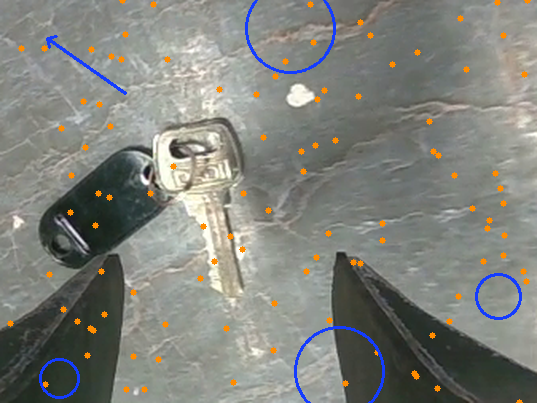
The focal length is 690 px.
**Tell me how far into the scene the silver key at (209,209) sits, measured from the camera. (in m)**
about 0.195 m

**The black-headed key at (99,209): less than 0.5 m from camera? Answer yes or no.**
yes

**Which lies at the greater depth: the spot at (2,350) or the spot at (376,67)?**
the spot at (376,67)

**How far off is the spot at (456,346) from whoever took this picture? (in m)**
about 0.096 m

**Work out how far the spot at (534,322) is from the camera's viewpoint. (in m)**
about 0.190 m

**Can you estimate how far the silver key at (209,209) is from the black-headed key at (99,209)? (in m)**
about 0.035 m

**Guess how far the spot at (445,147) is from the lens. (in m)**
about 0.181 m

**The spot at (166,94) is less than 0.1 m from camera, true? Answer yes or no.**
no

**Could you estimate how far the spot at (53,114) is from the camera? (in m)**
about 0.200 m

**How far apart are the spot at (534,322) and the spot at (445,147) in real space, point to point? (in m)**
about 0.054 m

